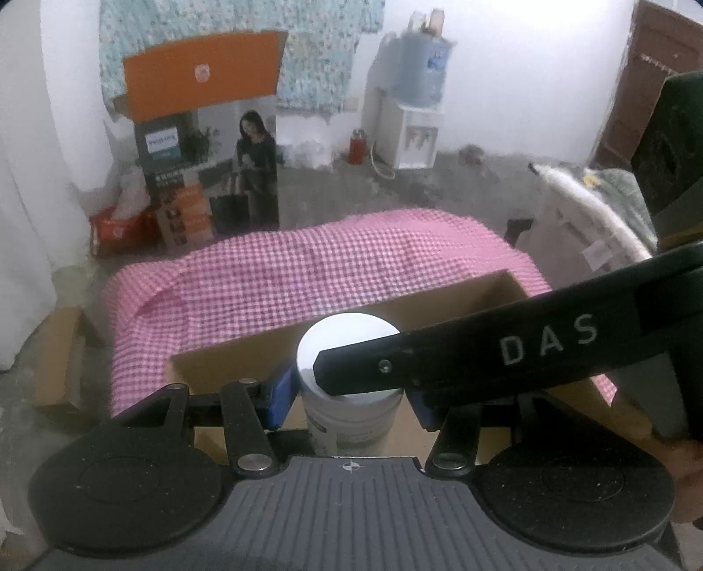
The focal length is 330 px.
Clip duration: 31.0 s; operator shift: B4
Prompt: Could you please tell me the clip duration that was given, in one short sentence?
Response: The clip duration is 31.0 s.

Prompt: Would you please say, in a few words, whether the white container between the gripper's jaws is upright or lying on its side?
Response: Standing upright

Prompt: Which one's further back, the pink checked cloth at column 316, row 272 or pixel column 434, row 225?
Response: pixel column 434, row 225

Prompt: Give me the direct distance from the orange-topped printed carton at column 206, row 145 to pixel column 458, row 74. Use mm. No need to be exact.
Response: 1426

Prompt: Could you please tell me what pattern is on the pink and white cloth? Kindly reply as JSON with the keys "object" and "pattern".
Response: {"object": "cloth", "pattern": "checked"}

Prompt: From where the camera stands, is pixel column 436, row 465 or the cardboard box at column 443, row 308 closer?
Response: pixel column 436, row 465

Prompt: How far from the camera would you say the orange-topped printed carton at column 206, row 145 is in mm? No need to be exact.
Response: 842

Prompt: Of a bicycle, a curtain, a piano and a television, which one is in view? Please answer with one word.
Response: Curtain

